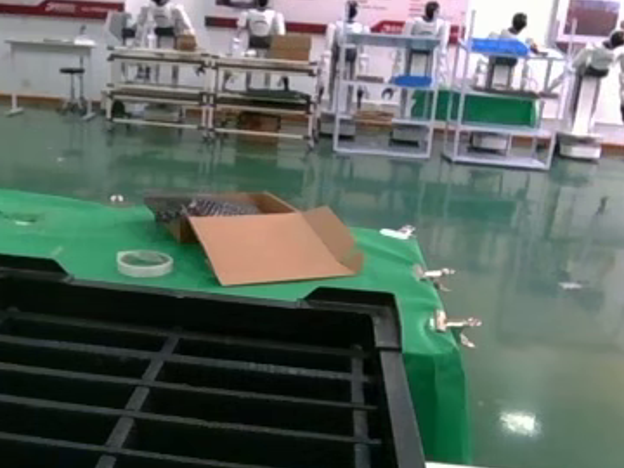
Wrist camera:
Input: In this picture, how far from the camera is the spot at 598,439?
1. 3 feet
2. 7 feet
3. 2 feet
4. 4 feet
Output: 2
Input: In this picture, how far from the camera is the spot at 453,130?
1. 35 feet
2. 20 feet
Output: 2
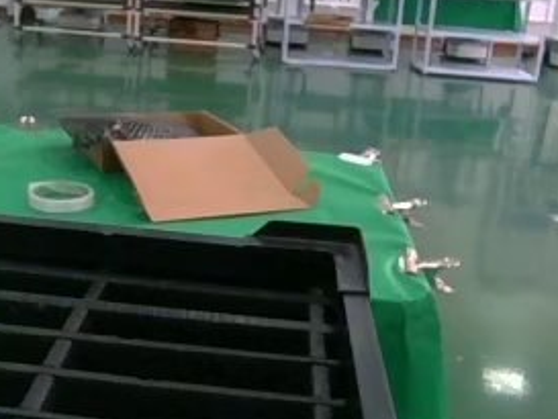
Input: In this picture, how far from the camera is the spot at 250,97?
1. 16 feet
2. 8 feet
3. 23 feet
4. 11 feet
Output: 1
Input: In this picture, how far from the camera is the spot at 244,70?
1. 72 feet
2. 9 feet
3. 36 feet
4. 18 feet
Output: 4
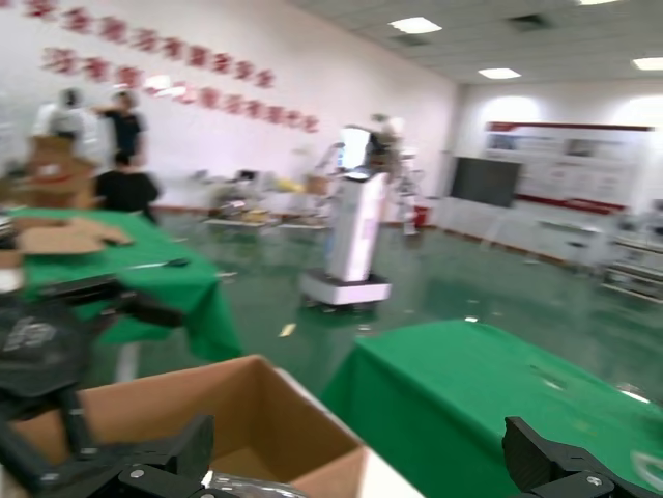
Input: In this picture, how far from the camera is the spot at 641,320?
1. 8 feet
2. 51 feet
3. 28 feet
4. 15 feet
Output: 4
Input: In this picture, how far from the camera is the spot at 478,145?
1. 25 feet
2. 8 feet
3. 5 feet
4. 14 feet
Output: 1
